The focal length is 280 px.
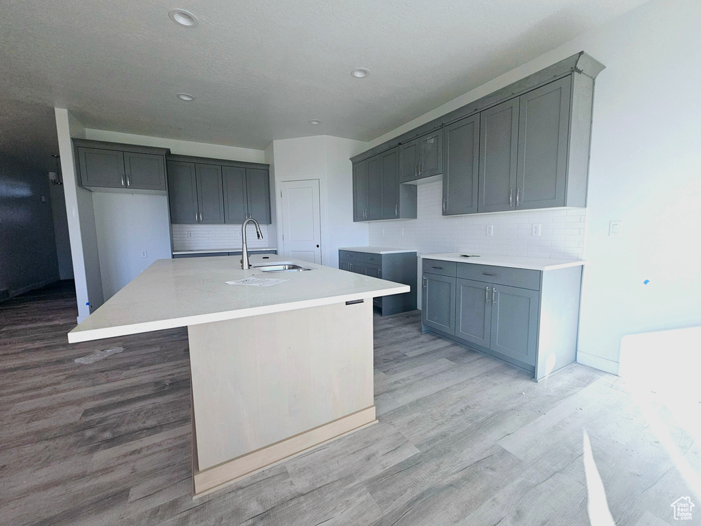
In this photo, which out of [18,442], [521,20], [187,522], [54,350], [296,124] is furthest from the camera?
[296,124]

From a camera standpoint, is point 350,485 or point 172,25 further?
point 172,25

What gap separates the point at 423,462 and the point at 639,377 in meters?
1.92

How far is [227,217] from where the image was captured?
5.01 m

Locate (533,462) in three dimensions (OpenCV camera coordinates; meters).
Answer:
(0.93, 1.02, 1.44)

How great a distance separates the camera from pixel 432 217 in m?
3.77

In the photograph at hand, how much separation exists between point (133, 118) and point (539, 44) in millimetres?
4751

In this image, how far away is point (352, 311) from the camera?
62.4 inches

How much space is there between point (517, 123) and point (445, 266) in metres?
1.39

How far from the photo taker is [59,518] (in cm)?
118

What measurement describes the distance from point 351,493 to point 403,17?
9.69 feet

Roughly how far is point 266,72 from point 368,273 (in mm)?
2622

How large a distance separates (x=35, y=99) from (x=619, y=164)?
590 cm

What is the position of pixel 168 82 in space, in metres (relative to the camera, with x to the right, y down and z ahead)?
(-1.87, -1.85, 2.90)

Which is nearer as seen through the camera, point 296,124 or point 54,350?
point 54,350

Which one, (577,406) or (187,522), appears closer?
(187,522)

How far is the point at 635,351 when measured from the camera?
2.14 m

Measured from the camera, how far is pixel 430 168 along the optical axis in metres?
3.32

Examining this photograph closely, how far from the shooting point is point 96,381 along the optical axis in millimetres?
2309

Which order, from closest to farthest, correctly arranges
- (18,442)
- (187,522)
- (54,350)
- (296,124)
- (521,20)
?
(187,522) → (18,442) → (521,20) → (54,350) → (296,124)

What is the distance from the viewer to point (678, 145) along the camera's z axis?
6.24 ft

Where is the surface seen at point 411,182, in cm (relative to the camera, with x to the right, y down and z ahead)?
(81, -107, 376)

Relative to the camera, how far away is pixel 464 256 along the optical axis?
2867mm
